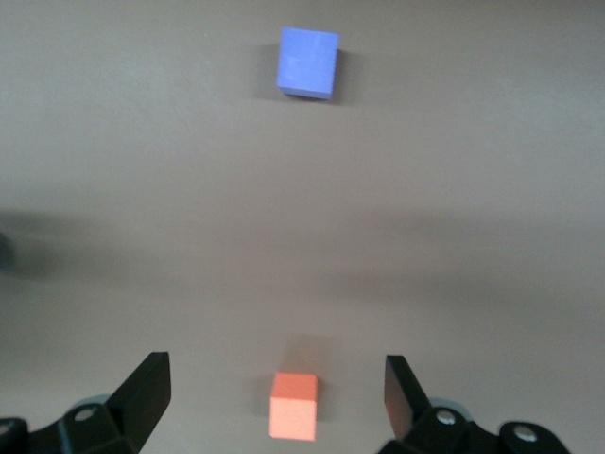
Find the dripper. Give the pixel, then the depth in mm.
I don't see the dripper anywhere in the frame.

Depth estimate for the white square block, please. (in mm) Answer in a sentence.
I can't find the white square block in this picture.

